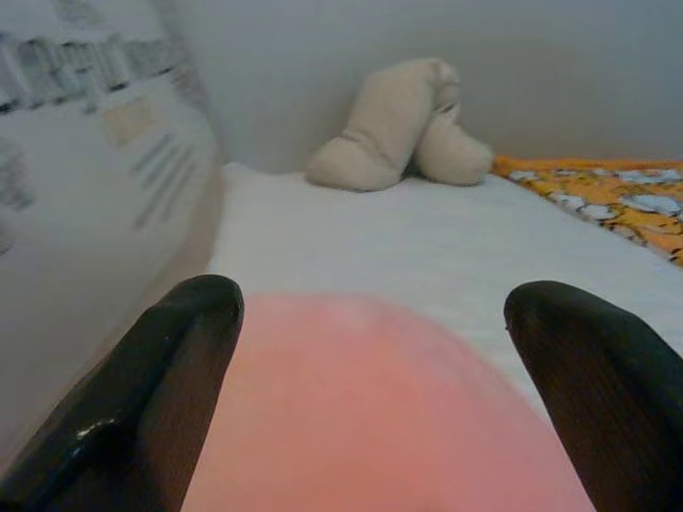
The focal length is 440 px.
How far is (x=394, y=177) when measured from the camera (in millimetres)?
1038

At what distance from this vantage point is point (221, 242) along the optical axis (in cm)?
72.6

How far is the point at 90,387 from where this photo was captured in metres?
0.06

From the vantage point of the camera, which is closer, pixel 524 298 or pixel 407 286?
pixel 524 298

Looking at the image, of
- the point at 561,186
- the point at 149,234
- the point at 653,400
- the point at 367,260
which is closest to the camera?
the point at 653,400

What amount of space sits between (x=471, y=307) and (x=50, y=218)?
0.48 meters

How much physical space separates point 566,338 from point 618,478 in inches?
0.94

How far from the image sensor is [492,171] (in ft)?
3.97

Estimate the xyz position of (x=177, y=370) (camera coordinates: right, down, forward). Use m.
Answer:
(-0.026, 0.017, 0.067)

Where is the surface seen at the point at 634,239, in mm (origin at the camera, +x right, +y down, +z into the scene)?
(544, -34, 815)

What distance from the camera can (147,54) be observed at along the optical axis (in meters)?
0.60

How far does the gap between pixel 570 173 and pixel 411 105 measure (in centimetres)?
51.6

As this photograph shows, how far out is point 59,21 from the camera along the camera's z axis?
374 millimetres

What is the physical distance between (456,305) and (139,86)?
0.48m

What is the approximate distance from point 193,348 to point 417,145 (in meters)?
1.05

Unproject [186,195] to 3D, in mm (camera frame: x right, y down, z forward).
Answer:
(-215, -84, 593)

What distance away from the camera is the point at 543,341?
90 mm

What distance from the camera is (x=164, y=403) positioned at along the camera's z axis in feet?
0.21

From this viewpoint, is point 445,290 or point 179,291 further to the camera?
point 445,290

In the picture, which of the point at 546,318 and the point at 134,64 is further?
the point at 134,64

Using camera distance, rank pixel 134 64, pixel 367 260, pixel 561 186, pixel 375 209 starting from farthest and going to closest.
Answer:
pixel 561 186
pixel 375 209
pixel 367 260
pixel 134 64

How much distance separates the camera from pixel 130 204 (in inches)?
15.11

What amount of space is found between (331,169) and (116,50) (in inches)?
21.57
